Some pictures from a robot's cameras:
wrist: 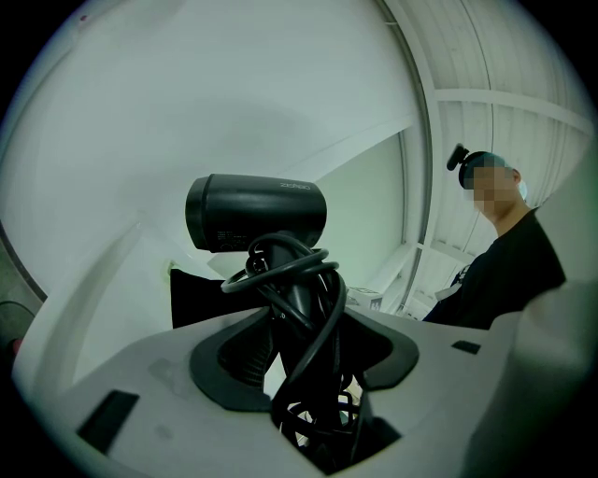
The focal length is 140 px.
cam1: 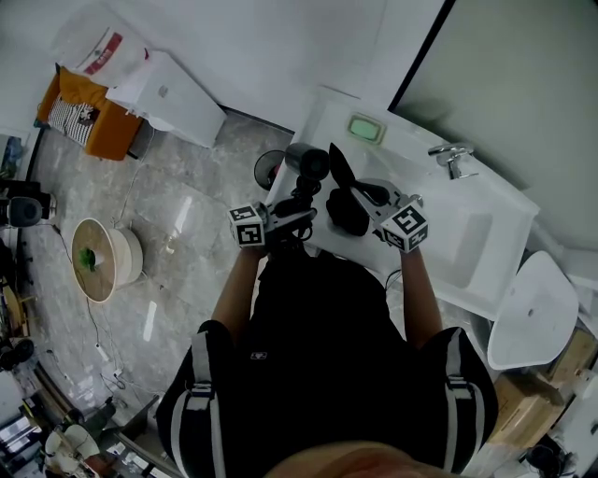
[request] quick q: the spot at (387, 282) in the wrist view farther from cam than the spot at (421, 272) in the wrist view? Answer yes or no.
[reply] no
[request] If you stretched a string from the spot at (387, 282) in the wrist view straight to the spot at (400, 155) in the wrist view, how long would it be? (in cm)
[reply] 150
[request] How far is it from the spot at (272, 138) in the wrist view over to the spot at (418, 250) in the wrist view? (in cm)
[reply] 260
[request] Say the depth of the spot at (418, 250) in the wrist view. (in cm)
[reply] 192
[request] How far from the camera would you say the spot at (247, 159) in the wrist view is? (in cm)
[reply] 37
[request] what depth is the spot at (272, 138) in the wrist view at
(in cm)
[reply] 38
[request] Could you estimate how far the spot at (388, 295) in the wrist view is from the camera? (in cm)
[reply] 243
